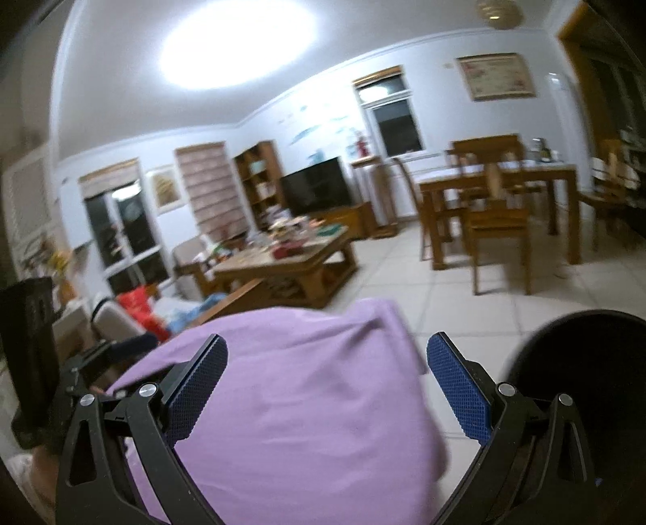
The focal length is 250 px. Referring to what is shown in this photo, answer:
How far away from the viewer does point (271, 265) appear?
200.5 centimetres

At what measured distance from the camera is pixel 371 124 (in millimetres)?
3212

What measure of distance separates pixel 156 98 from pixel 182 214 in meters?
1.92

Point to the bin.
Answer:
(582,363)

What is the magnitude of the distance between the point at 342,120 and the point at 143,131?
3.13 m

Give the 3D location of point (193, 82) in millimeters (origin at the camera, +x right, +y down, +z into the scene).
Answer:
(-1652, -2373, 2175)

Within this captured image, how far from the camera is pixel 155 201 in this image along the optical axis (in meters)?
3.09

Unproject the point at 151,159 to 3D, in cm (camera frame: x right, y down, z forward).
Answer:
(-271.6, -173.2, 296.1)

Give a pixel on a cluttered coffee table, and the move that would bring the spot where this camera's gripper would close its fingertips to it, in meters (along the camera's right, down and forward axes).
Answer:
(282,262), offset (-0.325, -0.093, 1.811)

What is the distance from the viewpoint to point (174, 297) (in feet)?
10.63

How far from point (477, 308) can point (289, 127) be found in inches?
156.33

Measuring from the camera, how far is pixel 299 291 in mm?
2057

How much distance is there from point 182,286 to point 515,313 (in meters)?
3.76

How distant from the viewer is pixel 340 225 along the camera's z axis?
2430 millimetres

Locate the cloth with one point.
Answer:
(306, 404)

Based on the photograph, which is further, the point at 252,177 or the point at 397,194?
the point at 252,177

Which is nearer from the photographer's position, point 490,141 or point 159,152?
point 490,141

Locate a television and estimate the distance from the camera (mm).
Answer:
(314, 191), 3719 mm

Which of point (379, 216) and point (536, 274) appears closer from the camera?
point (536, 274)

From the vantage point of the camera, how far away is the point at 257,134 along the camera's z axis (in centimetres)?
415.2

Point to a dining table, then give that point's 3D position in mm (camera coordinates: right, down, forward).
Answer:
(500,177), at (986, -516, 1070)

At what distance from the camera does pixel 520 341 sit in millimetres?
918
